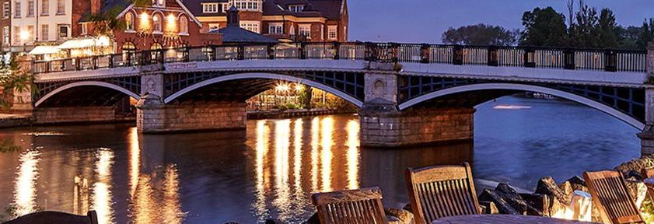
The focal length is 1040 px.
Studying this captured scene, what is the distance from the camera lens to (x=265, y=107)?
63391 millimetres

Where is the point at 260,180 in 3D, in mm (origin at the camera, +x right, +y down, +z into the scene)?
(-1716, 1761, 26961)

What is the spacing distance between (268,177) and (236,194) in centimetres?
339

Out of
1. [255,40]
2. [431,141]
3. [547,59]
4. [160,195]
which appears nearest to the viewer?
[160,195]

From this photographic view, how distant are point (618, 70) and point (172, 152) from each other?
1486 cm

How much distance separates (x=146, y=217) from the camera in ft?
65.9

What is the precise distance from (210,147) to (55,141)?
271 inches

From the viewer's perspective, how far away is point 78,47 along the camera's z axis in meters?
58.1

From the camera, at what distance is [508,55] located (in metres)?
31.6

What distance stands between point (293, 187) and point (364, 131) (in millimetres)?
10372

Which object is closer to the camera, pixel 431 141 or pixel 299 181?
pixel 299 181

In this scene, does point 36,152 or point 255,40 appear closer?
point 36,152

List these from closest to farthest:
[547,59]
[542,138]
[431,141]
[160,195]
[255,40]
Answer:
[160,195]
[547,59]
[431,141]
[542,138]
[255,40]

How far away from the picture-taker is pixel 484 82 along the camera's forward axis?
1266 inches

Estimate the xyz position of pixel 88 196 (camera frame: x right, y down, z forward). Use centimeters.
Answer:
(-539, 190, 2324)

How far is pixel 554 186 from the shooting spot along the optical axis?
393 inches

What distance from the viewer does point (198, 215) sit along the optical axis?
67.6ft

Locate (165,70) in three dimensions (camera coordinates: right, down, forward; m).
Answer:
(-6.70, -1.73, 42.94)

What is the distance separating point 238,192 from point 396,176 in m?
4.62

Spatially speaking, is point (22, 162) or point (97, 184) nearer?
point (97, 184)

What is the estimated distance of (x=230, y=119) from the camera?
4837 centimetres

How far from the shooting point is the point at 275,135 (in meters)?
44.1

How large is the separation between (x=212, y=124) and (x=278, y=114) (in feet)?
47.3
